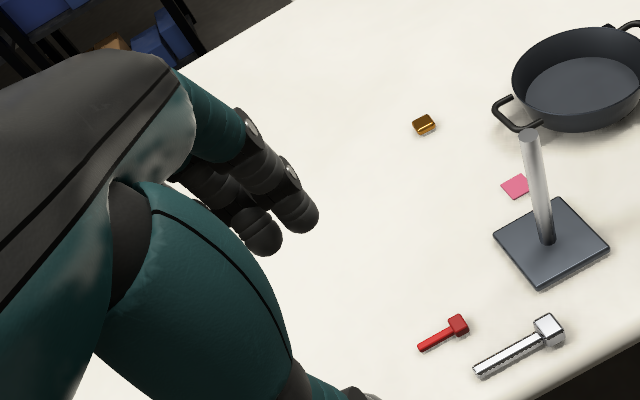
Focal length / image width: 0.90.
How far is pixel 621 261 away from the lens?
2.188 feet

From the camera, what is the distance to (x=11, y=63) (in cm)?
258.8

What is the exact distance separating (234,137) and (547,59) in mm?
834

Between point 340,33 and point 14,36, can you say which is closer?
point 340,33

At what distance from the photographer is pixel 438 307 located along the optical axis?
2.369 ft

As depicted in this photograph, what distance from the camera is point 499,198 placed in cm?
78.7

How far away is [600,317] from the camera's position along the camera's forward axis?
0.64 m

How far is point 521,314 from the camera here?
0.68 metres

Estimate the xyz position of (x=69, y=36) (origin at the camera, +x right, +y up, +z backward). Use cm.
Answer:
(-170.2, 111.1, -391.2)

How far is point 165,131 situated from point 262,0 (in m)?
3.21

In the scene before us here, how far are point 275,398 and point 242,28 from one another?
3093 mm

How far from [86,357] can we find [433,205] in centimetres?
77.2

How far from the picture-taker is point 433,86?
979mm

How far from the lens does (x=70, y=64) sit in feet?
0.36

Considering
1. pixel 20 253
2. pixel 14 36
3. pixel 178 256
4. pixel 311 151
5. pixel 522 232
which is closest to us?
pixel 20 253

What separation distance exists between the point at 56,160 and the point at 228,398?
49 mm

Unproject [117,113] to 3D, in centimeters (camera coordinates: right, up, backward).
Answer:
(-3.5, 1.5, -9.9)

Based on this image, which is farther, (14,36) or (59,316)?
(14,36)

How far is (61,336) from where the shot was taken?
0.07 meters

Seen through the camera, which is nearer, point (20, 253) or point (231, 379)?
point (20, 253)

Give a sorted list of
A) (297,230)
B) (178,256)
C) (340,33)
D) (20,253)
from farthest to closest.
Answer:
(340,33)
(297,230)
(178,256)
(20,253)

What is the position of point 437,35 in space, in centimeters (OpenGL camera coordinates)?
(21.6, 30.3, -106.0)

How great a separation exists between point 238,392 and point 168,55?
2.94m
